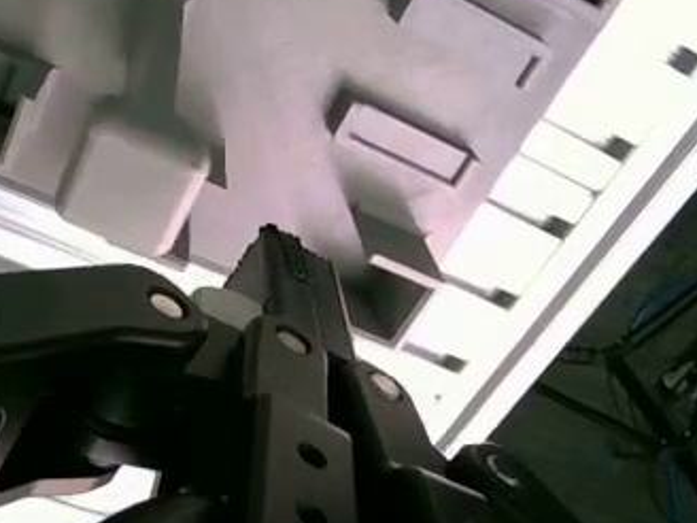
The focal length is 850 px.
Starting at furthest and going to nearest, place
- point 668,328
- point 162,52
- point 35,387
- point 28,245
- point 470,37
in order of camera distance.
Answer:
1. point 668,328
2. point 28,245
3. point 470,37
4. point 162,52
5. point 35,387

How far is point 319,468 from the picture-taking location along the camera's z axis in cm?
9.7

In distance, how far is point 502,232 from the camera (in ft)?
1.25

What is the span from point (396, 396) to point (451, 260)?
0.25 metres

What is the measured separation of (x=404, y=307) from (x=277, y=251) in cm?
18.9

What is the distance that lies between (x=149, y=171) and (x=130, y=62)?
0.13 meters

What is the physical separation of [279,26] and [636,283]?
1.18m

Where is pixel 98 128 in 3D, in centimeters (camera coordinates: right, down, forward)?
(-5.4, -2.9, 17.9)

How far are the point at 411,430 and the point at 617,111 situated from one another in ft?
0.88

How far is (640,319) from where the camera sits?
4.595 ft

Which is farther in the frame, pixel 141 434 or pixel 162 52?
pixel 162 52

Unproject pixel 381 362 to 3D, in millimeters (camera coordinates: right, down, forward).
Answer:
(15, 48, 404)

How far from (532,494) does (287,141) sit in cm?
23.1

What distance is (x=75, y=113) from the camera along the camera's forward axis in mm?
315

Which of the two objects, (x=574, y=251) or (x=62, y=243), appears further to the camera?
(x=574, y=251)

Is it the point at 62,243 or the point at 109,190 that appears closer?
the point at 109,190

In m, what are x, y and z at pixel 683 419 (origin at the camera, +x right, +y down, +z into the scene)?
(0.459, 0.222, 1.227)

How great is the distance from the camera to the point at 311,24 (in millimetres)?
315

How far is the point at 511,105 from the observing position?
1.125ft

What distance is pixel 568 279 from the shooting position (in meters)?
0.40

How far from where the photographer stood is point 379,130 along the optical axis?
0.33 m

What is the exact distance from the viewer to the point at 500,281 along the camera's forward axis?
0.39 m

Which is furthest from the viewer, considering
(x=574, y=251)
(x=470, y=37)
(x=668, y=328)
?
(x=668, y=328)
